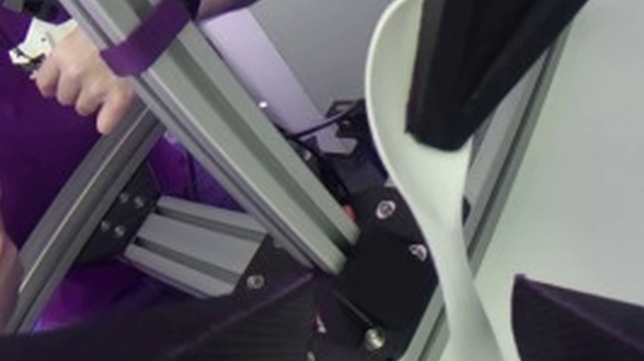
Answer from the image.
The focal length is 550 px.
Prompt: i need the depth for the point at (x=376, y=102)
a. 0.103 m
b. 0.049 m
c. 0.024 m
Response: a.

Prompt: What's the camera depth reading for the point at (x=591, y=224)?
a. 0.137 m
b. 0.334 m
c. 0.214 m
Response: b.

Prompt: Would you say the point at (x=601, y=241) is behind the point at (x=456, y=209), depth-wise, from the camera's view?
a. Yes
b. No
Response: a.

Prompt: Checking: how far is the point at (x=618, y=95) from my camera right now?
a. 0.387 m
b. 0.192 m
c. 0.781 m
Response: a.

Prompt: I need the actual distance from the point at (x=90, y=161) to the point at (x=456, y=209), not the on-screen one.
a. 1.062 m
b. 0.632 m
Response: b.

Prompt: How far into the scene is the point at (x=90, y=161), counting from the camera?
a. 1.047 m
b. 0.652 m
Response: b.

